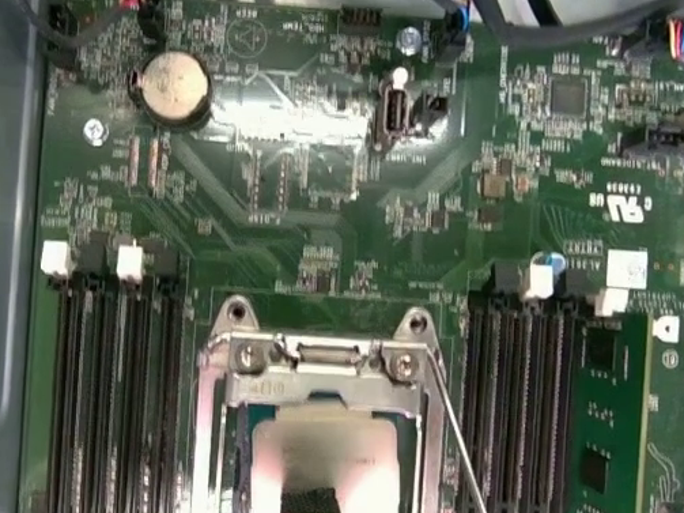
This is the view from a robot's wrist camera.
The green motherboard located at [278, 203] stays where it is. Does the chip located at [569, 100] need to be moved left or right to reach it?
Answer:
left
Tell me whether the green motherboard located at [278, 203] needs to go down or up in the image to reach the chip located at [569, 100].
Answer:
up
Suppose the fingers open to 1 inch. Is the chip located at [569, 100] too wide to slip between them? Answer yes or no.
Answer:
No.
